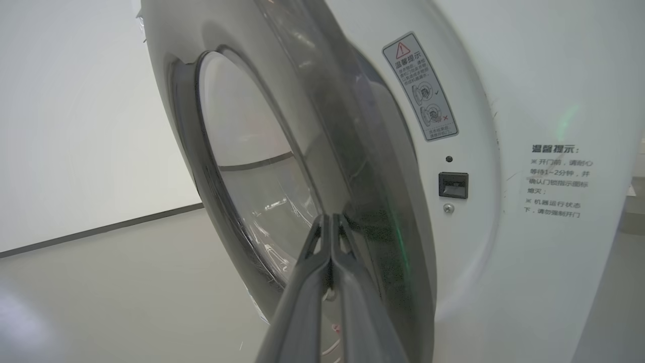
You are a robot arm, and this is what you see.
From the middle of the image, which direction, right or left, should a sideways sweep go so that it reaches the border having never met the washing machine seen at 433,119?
left
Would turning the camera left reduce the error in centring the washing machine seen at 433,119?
no
